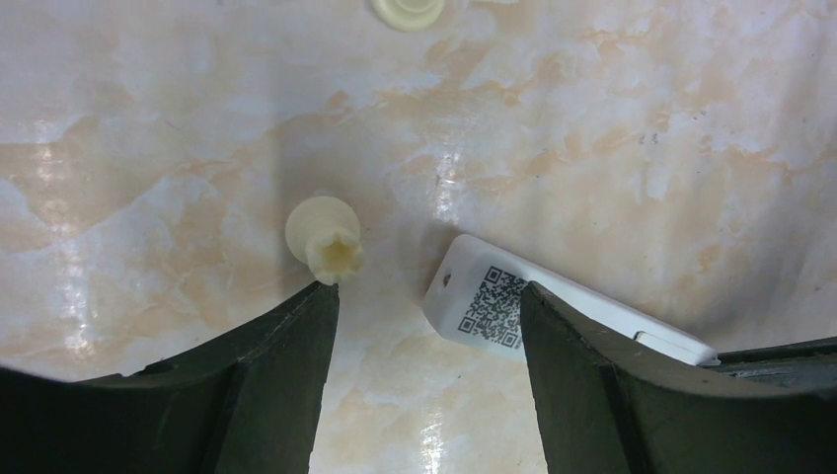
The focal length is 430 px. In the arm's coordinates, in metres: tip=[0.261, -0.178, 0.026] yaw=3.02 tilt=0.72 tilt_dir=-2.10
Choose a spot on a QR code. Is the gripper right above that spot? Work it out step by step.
QR code: pixel (490, 321)
Spot straight below the gripper: (412, 280)
Gap right in the picture ≈ 0.021 m
Gap up in the picture ≈ -0.010 m
Picture right, in the arm's axes = (cos(yaw), sin(yaw)) = (cos(3.02), sin(3.02)) = (-0.993, 0.121)
Picture up, in the arm's axes = (-sin(yaw), cos(yaw)) = (-0.121, -0.993)
Move = gap right · picture right + gap up · picture up = 0.021 · (-0.993, 0.121) + (-0.010) · (-0.121, -0.993) = (-0.020, 0.012) m
Target = tip + move = (0.261, -0.178) + (-0.020, 0.012) = (0.241, -0.166) m
Distance to move = √((-0.020)² + 0.012²) = 0.023 m
Lined up (within 0.02 m)? 0.023 ≥ 0.02, so no
